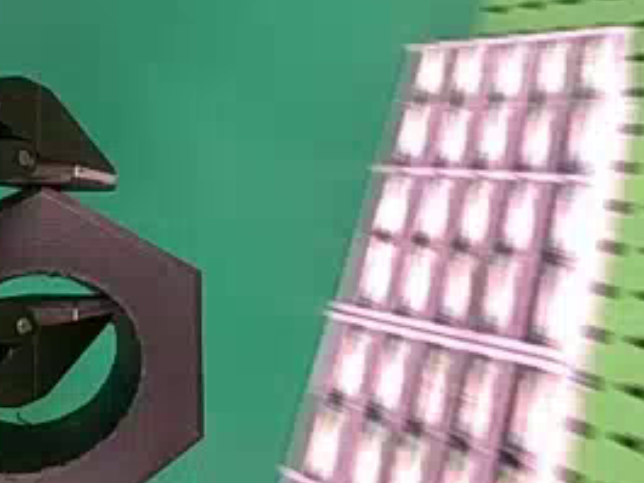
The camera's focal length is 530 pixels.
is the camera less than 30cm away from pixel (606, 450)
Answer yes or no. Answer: no
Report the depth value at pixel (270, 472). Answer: 49.1cm
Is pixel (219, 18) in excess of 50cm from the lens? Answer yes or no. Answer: no
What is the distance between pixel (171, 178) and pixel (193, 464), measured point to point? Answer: 22.4cm
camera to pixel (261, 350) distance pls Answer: 46.1cm
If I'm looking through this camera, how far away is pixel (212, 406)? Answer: 42.0cm
